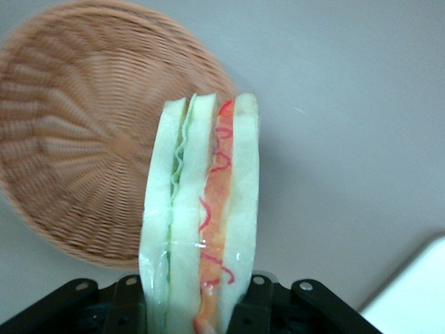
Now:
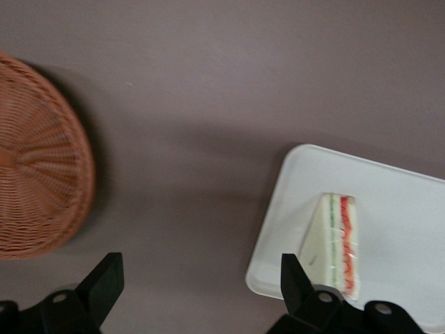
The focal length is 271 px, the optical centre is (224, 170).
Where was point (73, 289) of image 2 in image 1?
on the gripper
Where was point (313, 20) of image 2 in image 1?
out of view
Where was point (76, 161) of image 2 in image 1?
hidden
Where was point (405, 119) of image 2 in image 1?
out of view
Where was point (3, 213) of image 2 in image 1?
[93, 205]
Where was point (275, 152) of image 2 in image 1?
[419, 232]
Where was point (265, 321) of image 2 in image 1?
out of view
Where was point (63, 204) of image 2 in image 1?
hidden
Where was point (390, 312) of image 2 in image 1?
on the gripper
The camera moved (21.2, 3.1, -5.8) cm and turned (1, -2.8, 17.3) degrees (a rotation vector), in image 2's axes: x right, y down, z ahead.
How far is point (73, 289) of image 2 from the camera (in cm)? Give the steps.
Match in image 1: it moves with the camera, so can't triangulate
Depth ≈ 10.9 cm
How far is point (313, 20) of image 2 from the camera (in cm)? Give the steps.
Match in image 1: out of view, so can't triangulate
Depth ≈ 34.8 cm
